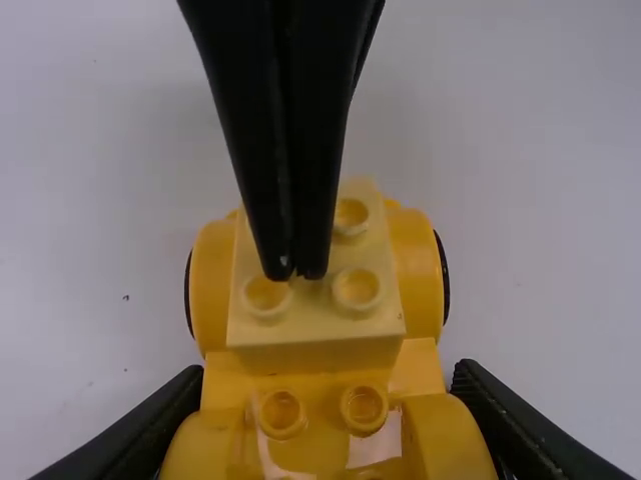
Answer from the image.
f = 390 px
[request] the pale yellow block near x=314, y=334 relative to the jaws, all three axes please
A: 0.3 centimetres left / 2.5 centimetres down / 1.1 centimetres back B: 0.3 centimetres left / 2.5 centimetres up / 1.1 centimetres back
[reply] B
